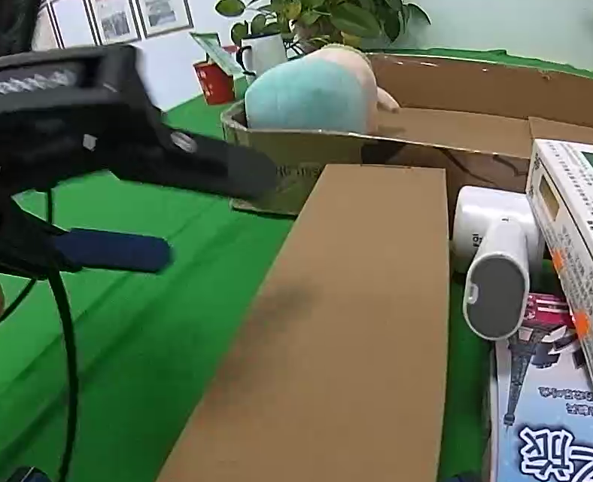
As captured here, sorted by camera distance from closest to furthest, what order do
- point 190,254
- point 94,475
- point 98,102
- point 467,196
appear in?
point 98,102 → point 94,475 → point 467,196 → point 190,254

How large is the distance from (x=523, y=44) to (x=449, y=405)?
1.20m

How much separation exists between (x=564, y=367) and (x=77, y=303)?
0.31 m

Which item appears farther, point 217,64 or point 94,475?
point 217,64

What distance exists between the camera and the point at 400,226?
0.23 meters

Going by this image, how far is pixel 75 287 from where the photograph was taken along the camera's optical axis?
12.90 inches

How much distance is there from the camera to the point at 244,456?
123 millimetres

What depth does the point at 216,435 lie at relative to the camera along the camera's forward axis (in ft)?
0.43

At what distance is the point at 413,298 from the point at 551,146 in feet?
0.44

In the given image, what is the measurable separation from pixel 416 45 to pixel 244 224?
1.07m

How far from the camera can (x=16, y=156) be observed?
4.26 inches

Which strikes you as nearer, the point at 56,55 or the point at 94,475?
the point at 56,55

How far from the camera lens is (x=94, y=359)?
0.26m

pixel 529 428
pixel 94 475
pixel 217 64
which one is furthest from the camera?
pixel 217 64

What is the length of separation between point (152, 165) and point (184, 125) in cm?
61.9

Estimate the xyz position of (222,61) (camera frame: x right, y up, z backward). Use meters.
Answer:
(-0.120, 0.320, -0.762)

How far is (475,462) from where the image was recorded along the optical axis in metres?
0.17

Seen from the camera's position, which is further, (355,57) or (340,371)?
(355,57)

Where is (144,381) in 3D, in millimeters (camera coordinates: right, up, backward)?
(-84, -76, -235)

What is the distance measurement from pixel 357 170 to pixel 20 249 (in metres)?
0.20

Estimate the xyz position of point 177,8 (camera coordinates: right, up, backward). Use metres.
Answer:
(-0.383, 0.834, -1.437)

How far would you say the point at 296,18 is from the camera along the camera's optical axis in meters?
1.05

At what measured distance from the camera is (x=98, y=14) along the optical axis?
5.076ft
